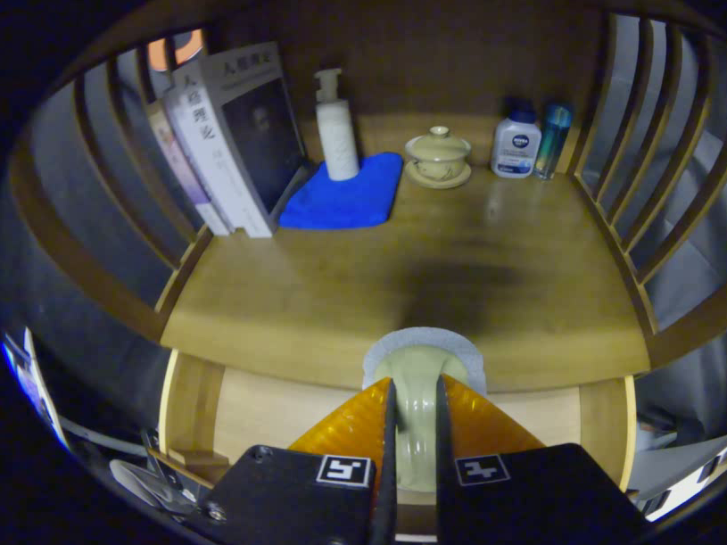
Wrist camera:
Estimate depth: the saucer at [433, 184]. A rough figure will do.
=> 14 in.
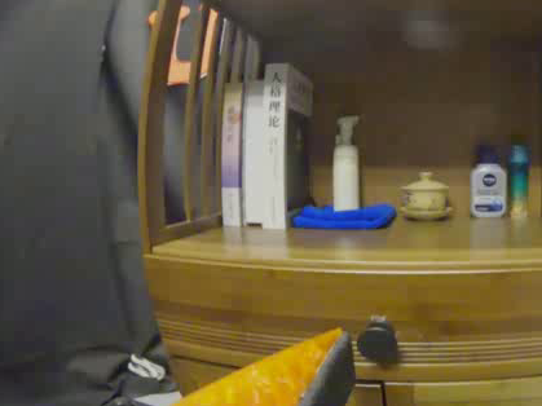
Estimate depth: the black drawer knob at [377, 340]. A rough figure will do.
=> 14 in.
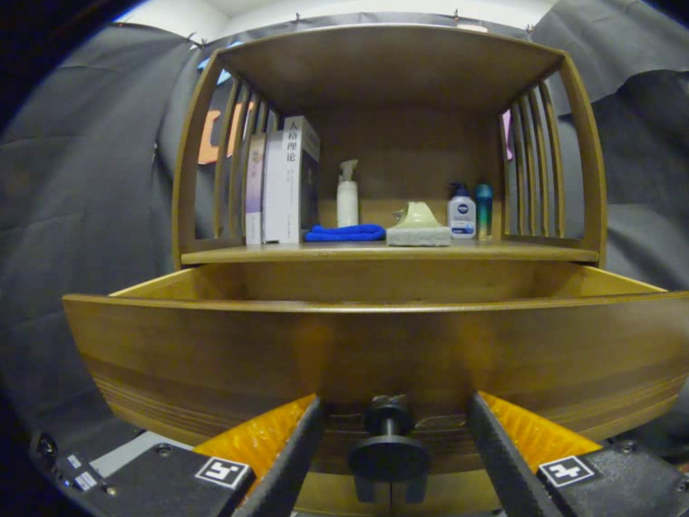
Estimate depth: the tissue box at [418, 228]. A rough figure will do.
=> 12 in.
